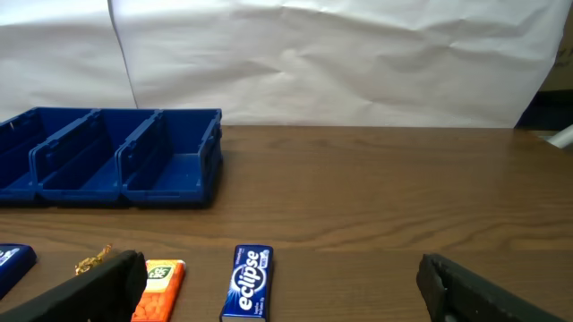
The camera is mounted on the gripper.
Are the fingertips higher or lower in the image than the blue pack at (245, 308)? higher
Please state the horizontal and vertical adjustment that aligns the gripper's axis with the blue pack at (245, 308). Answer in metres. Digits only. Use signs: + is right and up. -0.033, -0.141
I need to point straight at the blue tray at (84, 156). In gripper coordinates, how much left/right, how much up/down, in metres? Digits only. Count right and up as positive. -0.292, -0.113
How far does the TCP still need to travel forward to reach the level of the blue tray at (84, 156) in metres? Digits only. 0.293
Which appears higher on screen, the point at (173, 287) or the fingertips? the fingertips
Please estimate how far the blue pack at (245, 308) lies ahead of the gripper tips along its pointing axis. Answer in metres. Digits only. 0.079
